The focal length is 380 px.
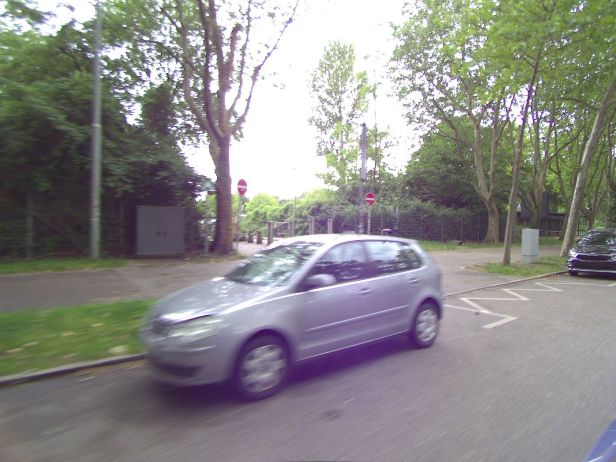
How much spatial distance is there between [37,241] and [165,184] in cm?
426

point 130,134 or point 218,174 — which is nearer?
point 218,174

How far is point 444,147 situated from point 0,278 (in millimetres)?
24628

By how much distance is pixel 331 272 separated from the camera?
5.83m

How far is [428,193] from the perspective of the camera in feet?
91.8

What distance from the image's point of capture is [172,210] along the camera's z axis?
13.6 m

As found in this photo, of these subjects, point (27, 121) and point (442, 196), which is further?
point (442, 196)

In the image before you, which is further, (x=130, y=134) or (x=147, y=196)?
(x=130, y=134)

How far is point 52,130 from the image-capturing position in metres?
12.0

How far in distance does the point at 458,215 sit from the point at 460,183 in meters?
5.12

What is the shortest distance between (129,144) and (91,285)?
26.9 ft

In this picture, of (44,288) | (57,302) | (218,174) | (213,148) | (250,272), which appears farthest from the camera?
(213,148)

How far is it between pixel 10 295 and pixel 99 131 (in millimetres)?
7807

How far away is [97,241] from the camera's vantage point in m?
11.9

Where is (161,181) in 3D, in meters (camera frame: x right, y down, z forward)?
(-5.06, -1.66, 13.47)

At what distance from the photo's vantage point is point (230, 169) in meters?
14.3

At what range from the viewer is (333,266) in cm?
522

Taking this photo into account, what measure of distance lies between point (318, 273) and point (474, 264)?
11149 mm

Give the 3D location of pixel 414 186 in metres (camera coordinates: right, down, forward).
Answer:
(8.27, -3.36, 29.37)

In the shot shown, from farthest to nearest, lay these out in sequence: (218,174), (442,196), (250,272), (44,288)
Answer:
(442,196) → (218,174) → (44,288) → (250,272)

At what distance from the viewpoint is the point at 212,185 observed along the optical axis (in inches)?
533

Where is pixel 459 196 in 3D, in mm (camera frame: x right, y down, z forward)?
(13452, -2972, 33261)

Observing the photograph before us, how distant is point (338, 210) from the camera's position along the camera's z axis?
2627cm
